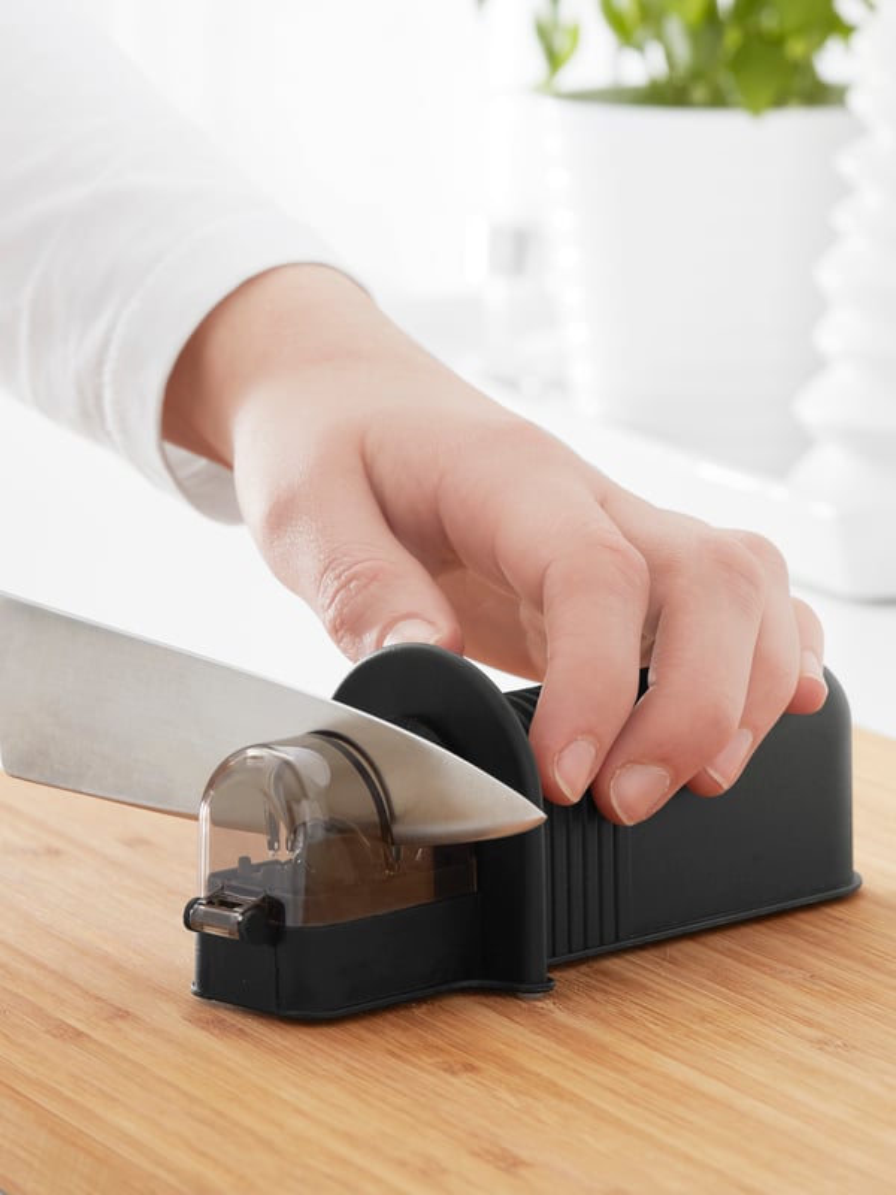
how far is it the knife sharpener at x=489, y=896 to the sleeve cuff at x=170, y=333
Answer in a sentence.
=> The sleeve cuff at x=170, y=333 lies at a distance from the knife sharpener at x=489, y=896 of about 8.8 inches.
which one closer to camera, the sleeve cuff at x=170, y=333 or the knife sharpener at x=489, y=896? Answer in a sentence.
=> Weighing the sleeve cuff at x=170, y=333 against the knife sharpener at x=489, y=896 for camera distance, the nearer is the knife sharpener.
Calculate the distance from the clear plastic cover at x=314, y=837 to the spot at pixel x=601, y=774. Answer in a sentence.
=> distance from the clear plastic cover at x=314, y=837 to the spot at pixel x=601, y=774 is roughly 3.2 inches
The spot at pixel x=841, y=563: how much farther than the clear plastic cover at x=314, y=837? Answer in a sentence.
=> Taking the clear plastic cover at x=314, y=837 as the reference, the spot at pixel x=841, y=563 is farther away by 19.6 inches.
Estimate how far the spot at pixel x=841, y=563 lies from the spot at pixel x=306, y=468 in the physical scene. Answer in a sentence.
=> The distance from the spot at pixel x=306, y=468 to the spot at pixel x=841, y=563 is 17.6 inches.
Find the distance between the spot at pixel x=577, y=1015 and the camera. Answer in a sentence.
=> In camera coordinates, the spot at pixel x=577, y=1015 has a depth of 27.8 inches.
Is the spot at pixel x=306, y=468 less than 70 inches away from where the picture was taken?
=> yes
